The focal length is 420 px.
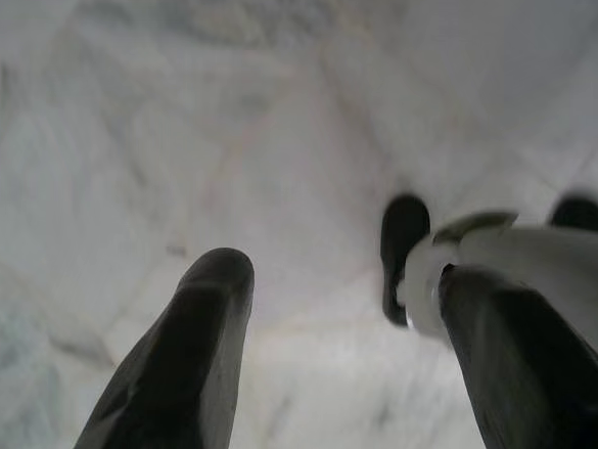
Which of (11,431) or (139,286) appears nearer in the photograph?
(139,286)

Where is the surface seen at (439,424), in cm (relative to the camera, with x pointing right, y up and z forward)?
(22.7, -32.5, 65.9)

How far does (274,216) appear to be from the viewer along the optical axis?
2.119ft

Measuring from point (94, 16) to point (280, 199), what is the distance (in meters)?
0.395

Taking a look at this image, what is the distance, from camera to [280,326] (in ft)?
2.187

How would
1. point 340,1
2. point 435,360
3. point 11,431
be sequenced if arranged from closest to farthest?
point 340,1, point 435,360, point 11,431

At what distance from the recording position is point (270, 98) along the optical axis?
62.3cm

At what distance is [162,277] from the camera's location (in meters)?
0.681

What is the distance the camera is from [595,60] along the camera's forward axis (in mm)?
574

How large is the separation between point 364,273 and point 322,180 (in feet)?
0.517

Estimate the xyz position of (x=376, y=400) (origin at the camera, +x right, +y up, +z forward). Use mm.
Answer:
(126, -285, 665)

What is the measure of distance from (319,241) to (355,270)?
0.071 m

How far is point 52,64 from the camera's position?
0.657 m

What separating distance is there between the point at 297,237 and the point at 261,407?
0.961 feet

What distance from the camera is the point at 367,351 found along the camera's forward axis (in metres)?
0.657

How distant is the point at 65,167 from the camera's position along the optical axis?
2.217 feet

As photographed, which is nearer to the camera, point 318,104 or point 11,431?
point 318,104
